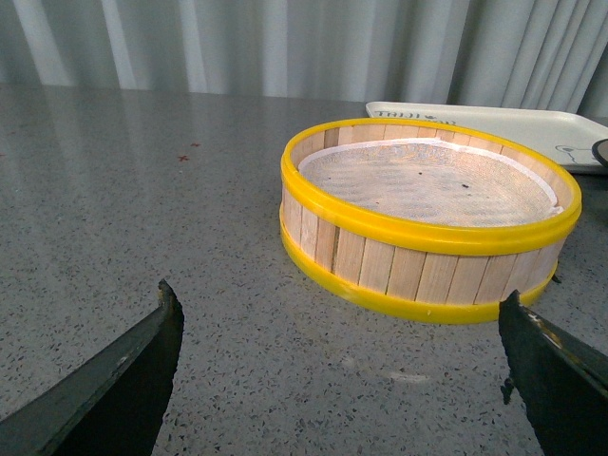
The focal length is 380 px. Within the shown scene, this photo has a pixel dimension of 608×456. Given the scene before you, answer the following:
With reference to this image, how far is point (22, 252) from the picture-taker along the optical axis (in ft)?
0.91

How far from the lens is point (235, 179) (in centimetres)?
40.0

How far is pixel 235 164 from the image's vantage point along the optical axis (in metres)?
0.43

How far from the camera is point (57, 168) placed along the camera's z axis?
40.8 cm

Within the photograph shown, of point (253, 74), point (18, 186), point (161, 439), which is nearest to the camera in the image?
point (161, 439)

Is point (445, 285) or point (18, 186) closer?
point (445, 285)

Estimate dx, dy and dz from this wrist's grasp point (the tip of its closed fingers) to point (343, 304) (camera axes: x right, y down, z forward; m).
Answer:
(0.017, 0.024, 0.142)

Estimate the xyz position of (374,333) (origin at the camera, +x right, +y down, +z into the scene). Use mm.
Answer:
(42, 59, 224)

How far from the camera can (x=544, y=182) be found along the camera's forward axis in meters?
0.30

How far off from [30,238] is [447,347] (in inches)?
12.29

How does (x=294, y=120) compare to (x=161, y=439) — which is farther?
(x=294, y=120)

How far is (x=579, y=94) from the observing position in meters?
0.71

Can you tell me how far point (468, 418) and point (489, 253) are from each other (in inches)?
3.35

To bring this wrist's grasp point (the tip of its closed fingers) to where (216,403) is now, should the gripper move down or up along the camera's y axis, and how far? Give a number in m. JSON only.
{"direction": "down", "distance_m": 0.060}

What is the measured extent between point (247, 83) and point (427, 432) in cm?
70.6

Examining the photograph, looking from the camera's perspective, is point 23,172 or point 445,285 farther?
point 23,172

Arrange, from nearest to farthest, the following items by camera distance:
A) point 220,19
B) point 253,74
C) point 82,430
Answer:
point 82,430 → point 220,19 → point 253,74

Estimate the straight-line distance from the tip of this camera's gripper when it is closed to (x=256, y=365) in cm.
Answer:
11.6

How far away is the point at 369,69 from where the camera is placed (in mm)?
694

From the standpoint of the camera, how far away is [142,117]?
1.915 ft

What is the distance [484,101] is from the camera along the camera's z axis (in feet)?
2.35

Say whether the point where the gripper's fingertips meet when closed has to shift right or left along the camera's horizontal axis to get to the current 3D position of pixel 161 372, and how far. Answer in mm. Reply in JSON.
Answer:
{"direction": "left", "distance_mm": 41}

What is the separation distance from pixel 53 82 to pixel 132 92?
165 millimetres

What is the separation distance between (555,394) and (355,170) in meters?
0.29

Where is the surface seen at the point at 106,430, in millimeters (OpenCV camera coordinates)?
(-35, 36, 68)

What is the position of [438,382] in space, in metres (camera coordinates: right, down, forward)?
(0.071, 0.078, 0.197)

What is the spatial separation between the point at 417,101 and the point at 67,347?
70.5 cm
